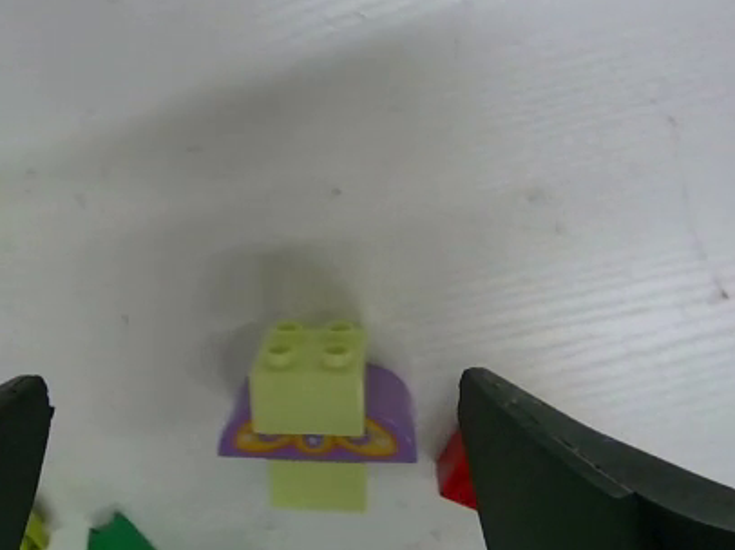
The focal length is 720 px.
1. Trading the positions of the yellow-green lego at (306, 379) and the red lego at (457, 487), which of them, the yellow-green lego at (306, 379) or the red lego at (457, 487), moves to the right?
A: the red lego B: the yellow-green lego
B: the yellow-green lego
2. Which way would you flick the red lego at (457, 487), left or right from the camera's view, to widen its gap to the yellow-green lego at (306, 379)?
A: left B: right
B: right
